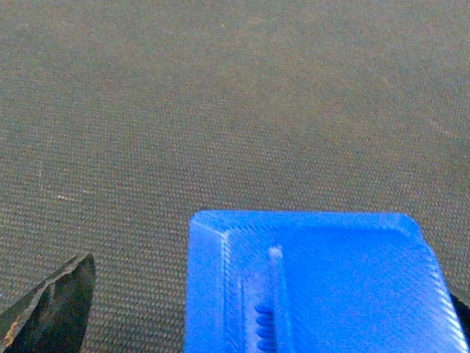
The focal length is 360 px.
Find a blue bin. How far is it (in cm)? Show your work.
Location: (309, 303)
Opposite edges: (186, 303), (451, 303)
Apparent size = 451 - 186 = 265 px
Physical size: about 4.8 cm
Depth = focal length * physical size / apparent size = 360 * 4.8 / 265 = 6.5 cm
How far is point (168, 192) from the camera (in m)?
0.152
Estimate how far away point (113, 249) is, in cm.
13.6
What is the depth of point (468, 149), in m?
0.168
